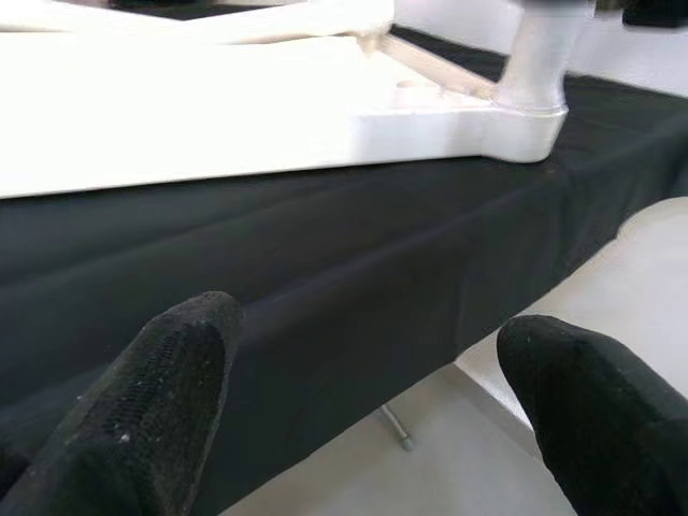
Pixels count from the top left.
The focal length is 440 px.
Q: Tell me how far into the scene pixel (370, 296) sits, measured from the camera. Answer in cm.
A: 23.7 cm
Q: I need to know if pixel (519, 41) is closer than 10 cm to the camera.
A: No
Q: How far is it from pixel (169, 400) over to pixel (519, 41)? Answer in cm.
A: 32.5 cm
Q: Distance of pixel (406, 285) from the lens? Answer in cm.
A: 25.1 cm
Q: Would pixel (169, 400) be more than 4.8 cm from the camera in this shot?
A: Yes
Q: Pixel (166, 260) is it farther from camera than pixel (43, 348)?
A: Yes
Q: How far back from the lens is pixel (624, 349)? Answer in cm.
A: 7.5 cm
